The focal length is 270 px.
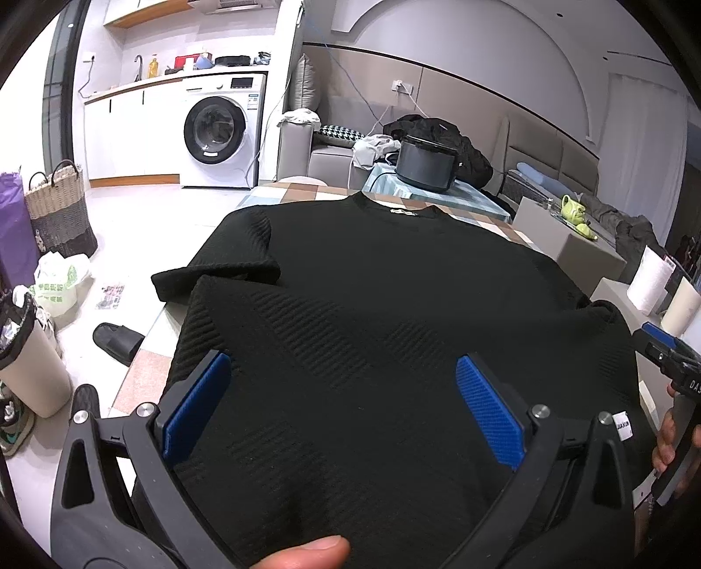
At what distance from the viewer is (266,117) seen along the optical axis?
72.38 inches

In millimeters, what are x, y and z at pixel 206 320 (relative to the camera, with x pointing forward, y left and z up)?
(229, 126, -42)

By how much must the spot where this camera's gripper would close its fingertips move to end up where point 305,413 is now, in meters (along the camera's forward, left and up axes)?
(0.065, 0.028, -0.076)

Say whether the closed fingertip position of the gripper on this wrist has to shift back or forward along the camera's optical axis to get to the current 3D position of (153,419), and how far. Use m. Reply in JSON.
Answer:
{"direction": "back", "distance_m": 0.070}

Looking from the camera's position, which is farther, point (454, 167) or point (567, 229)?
point (454, 167)

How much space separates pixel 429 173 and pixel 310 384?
1.243 m

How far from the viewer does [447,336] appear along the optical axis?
0.285 meters

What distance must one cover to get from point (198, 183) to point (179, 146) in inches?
15.45

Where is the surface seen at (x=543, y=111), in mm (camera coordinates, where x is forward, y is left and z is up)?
(2173, -2503, 2031)

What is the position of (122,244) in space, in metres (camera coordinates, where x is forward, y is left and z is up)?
(1.296, 1.389, 0.195)

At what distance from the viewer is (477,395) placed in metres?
0.090

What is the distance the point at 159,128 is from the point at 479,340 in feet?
8.827

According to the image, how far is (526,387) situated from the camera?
240mm

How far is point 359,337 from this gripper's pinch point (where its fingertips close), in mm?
140

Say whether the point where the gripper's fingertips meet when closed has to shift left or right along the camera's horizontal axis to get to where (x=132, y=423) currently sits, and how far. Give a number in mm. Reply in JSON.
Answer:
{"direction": "left", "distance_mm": 65}

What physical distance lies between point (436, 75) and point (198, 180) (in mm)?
2530

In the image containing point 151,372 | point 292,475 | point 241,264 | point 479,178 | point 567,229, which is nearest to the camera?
point 292,475

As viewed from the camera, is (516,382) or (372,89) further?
(372,89)

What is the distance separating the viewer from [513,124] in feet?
7.618

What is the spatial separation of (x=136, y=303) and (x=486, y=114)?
11.305ft

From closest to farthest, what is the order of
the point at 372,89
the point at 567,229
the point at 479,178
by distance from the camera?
the point at 567,229, the point at 479,178, the point at 372,89

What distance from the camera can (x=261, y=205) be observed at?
0.545 m

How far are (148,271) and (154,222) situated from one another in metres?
0.611

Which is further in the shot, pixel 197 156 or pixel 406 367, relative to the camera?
pixel 197 156

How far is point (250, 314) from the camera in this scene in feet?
0.828

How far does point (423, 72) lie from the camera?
2.078 m

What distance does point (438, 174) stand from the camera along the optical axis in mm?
1215
